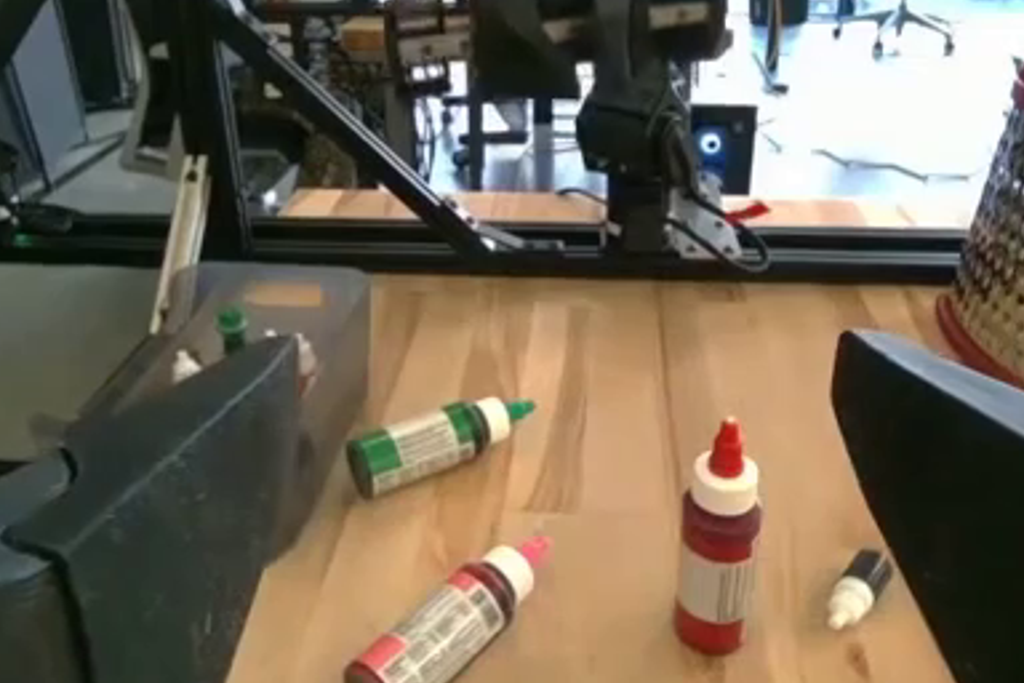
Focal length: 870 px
For this image, determine the depth of the red-capped bottle at (721, 502).
(a) 37 centimetres
(b) 18 centimetres
(a) 37 centimetres

Does the red-capped bottle at (721, 502) have a width larger than 2 centimetres?
(a) No
(b) Yes
(b) Yes

